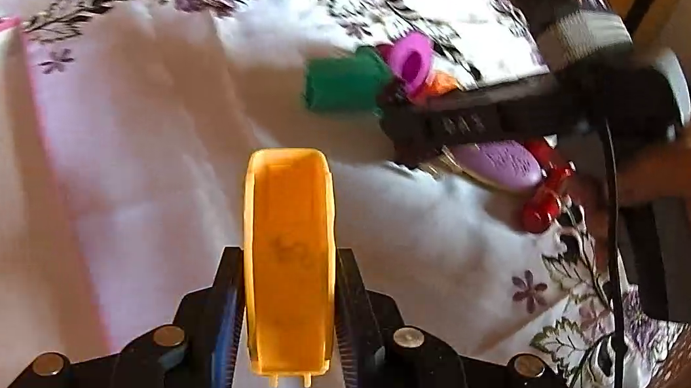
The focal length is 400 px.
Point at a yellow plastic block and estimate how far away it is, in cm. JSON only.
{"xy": [290, 245], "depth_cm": 10.6}
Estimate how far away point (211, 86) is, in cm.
28.0
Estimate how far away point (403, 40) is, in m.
0.28
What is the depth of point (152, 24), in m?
0.32
